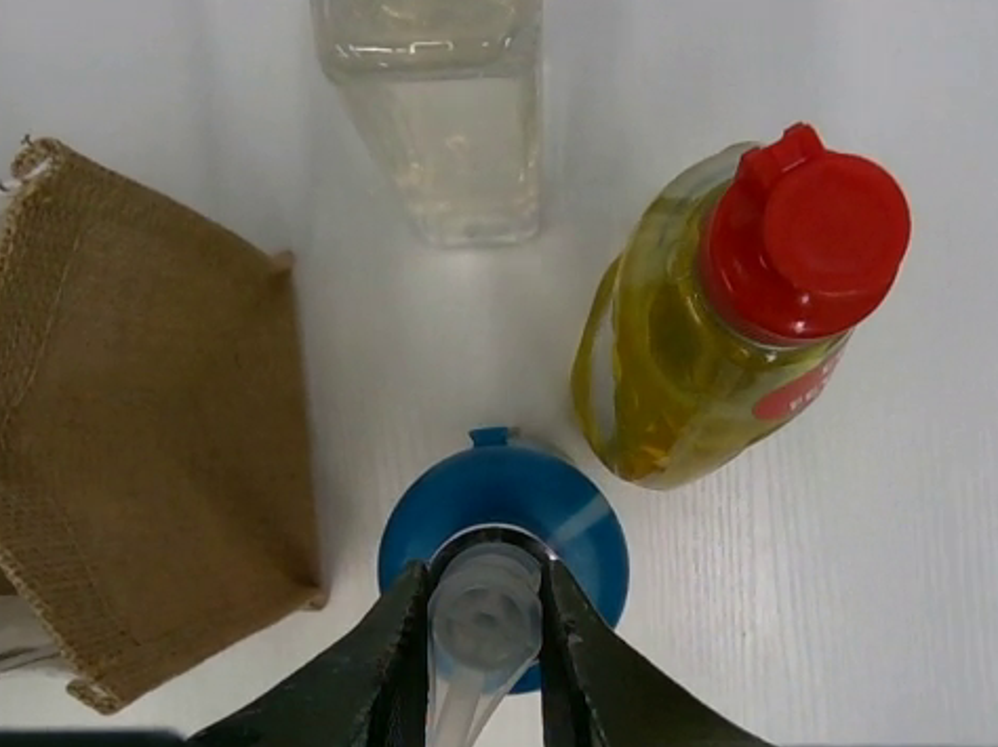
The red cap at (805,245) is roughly 3 cm across.
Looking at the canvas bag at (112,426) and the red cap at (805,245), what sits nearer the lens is the red cap.
